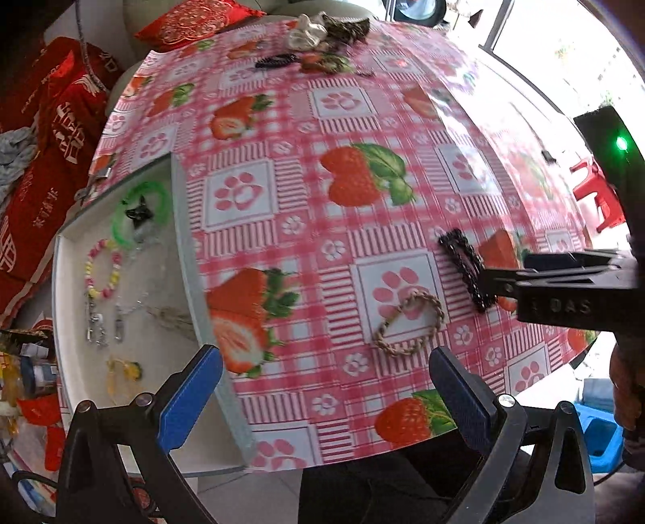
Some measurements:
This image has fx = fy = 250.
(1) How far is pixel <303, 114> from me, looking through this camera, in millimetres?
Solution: 249 mm.
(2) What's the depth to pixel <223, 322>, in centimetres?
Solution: 19.1 cm.
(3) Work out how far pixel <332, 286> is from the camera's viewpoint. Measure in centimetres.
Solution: 20.0 cm.
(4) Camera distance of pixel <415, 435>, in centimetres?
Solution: 16.7 cm.
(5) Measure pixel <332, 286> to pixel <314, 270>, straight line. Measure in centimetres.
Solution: 2.0 cm.
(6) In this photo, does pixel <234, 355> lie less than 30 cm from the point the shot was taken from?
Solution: Yes.
